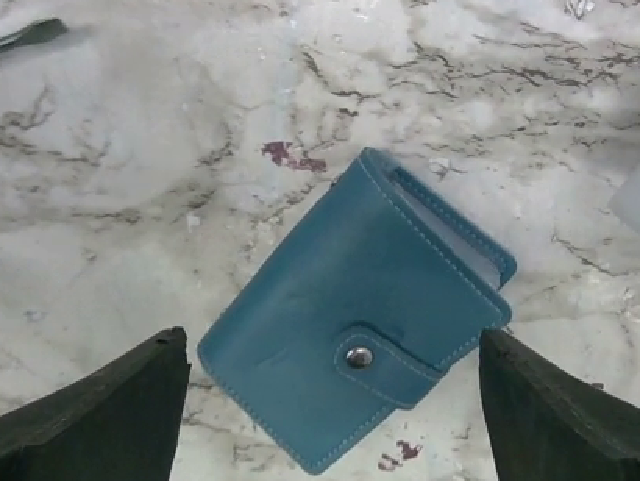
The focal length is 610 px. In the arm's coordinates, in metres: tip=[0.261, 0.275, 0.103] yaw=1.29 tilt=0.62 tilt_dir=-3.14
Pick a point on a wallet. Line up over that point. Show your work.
Wallet: pixel (373, 295)
Spot straight below the gripper: (376, 268)
Error right in the image ≈ -0.001 m
Error up in the image ≈ -0.011 m
Image right, in the arm's axes = (cos(yaw), sin(yaw)) = (cos(1.29), sin(1.29)) = (0.277, 0.961)
Image up, in the arm's axes = (-sin(yaw), cos(yaw)) = (-0.961, 0.277)
Move = error right · image right + error up · image up = -0.001 · (0.277, 0.961) + (-0.011) · (-0.961, 0.277) = (0.010, -0.004) m
Target = tip + move = (0.261, 0.275) + (0.010, -0.004) = (0.271, 0.271) m
Distance to move = √(0.010² + (-0.004)²) = 0.011 m
Lined up before moving (within 0.02 m)? 0.011 < 0.02, so yes
